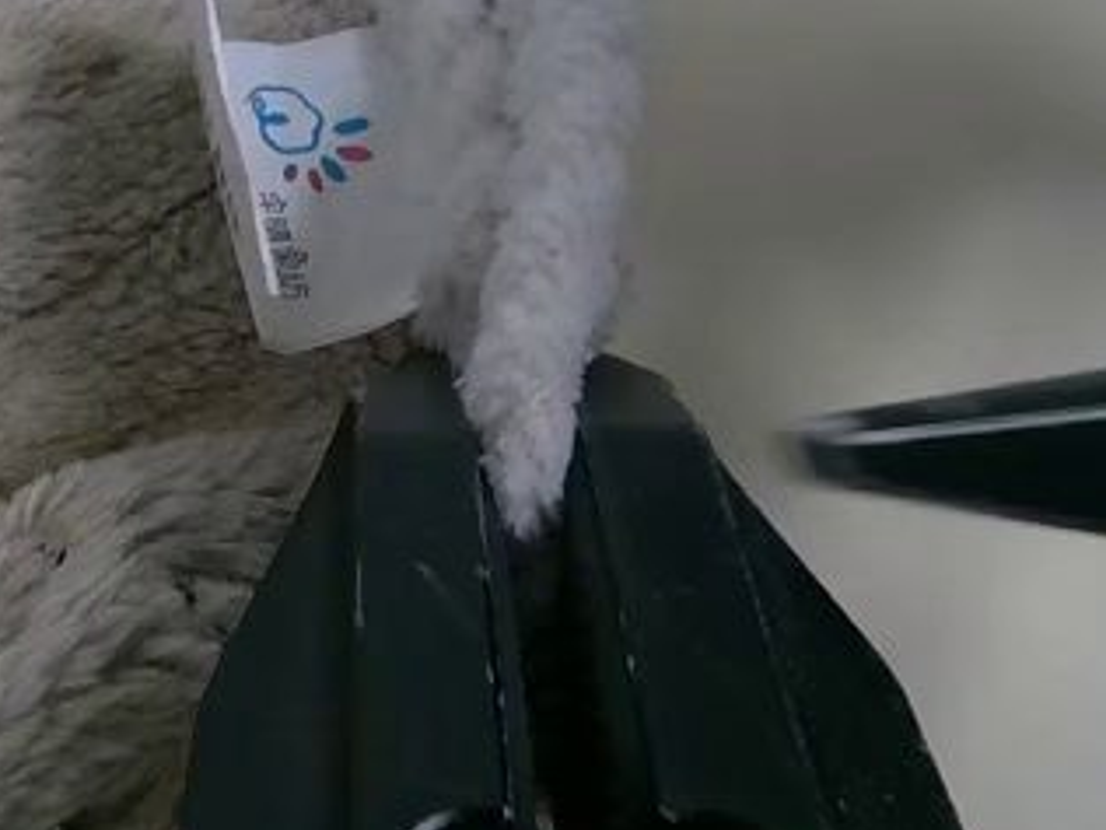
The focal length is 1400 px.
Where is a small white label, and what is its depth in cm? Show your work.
Pixel: (323, 225)
Edges: (216, 155), (390, 115)
Size in pixels = sqrt((390 - 216)^2 + (155 - 115)^2) = 179 px
True size ≈ 1.4 cm
Distance = focal length * true size / size in pixels = 1400 * 1.4 / 179 = 10.9 cm
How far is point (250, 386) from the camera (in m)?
0.110
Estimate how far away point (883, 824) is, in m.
0.060
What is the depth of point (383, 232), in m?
0.103
